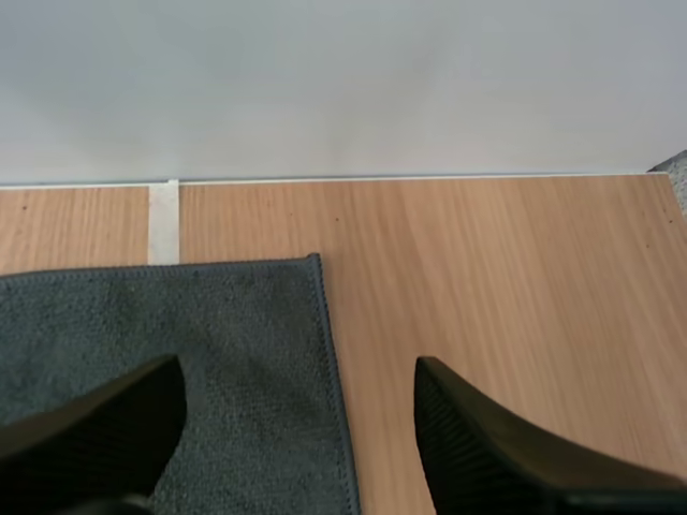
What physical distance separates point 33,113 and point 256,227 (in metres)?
0.081

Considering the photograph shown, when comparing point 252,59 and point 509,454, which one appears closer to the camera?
point 509,454

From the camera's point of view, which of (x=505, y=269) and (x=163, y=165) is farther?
(x=505, y=269)

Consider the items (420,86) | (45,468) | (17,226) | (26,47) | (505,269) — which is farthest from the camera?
(505,269)

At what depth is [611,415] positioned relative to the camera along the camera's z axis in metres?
0.180

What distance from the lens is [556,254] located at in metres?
0.196

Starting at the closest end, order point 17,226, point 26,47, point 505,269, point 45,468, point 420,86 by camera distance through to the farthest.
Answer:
point 45,468, point 26,47, point 420,86, point 17,226, point 505,269

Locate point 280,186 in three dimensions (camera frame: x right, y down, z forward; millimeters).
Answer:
(-28, -32, 179)

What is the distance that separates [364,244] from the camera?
0.180 metres

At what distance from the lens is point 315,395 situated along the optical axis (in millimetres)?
160

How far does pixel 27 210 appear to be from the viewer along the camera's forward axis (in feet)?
0.515

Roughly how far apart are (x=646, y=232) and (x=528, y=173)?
6.8cm

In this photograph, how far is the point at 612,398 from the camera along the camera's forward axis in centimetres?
18.2

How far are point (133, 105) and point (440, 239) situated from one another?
129 mm

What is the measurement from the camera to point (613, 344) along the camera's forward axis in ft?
0.618

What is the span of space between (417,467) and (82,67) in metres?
0.169

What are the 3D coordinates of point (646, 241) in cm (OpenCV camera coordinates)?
(15.0, -0.9, 20.7)

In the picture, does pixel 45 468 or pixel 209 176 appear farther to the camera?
pixel 209 176

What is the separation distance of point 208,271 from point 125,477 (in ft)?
0.287

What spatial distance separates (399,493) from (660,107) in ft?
0.588

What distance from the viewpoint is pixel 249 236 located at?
0.562 ft

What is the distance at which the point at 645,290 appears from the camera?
0.653 feet

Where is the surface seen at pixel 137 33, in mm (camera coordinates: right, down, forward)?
(-49, -53, 96)
